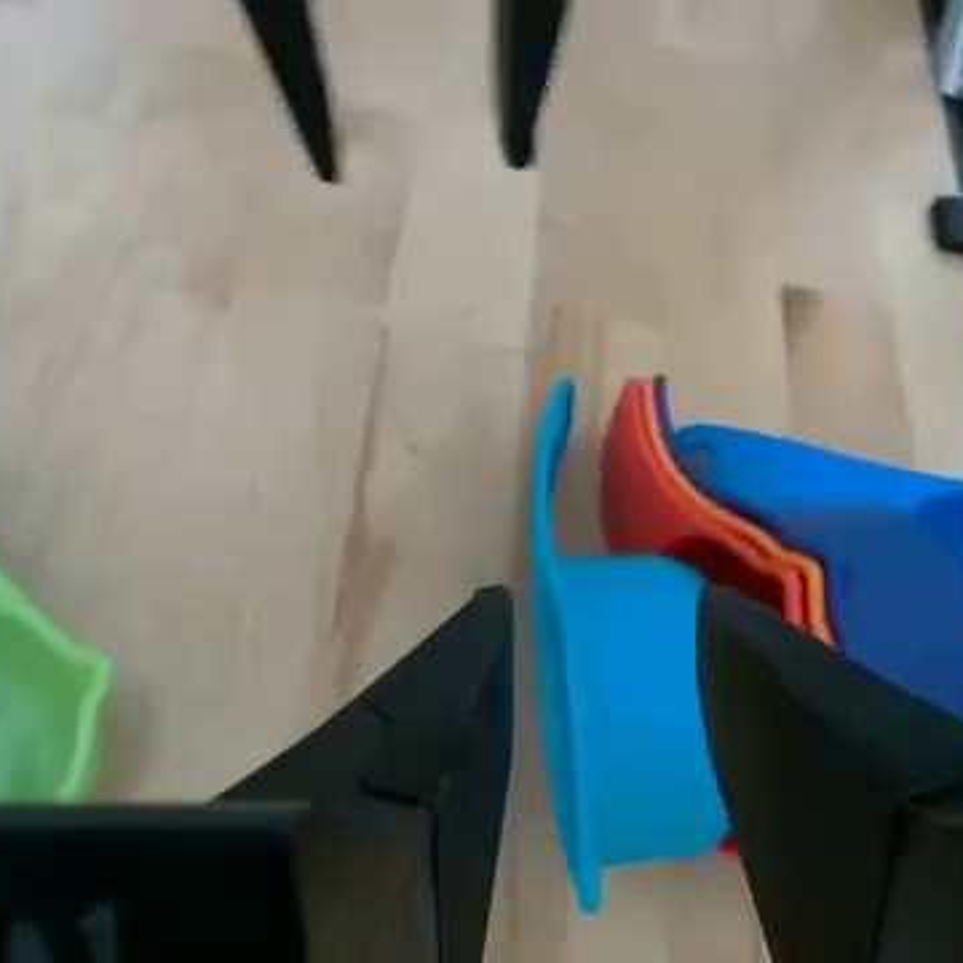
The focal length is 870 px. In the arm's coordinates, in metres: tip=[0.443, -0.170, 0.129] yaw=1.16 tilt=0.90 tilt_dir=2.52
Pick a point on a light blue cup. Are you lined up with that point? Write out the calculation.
Light blue cup: at (621, 710)
Where the gripper would land if lowered straight down: (446, 812)
Error right in the picture ~ 0.024 m
Error up in the picture ~ 0.009 m
Picture right, in the arm's axes = (cos(yaw), sin(yaw)) = (cos(1.16), sin(1.16)) = (0.399, 0.917)
Picture up, in the arm's axes = (-sin(yaw), cos(yaw)) = (-0.917, 0.399)
Move = error right * picture right + error up * picture up = 0.024 * (0.399, 0.917) + 0.009 * (-0.917, 0.399) = (0.001, 0.026) m
Goal = tip + move = (0.443, -0.170) + (0.001, 0.026) = (0.444, -0.144) m
Distance to move = sqrt(0.001**2 + 0.026**2) = 0.026 m
Lined up (within 0.02 m)? 0.026 >= 0.02, so no
